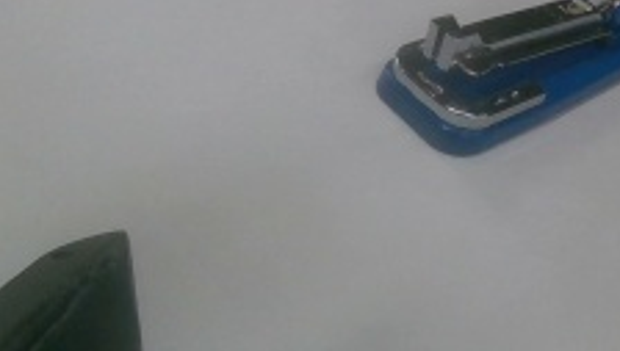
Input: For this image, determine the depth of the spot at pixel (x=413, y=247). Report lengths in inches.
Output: 7.8 in.
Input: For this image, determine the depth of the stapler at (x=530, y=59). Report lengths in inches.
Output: 9.7 in.
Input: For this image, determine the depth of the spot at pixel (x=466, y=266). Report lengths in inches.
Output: 7.6 in.
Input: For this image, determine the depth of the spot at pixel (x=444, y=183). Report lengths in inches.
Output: 8.7 in.
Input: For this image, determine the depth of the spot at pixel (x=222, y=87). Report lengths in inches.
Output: 9.8 in.
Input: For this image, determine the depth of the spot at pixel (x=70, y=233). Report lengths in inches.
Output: 7.6 in.
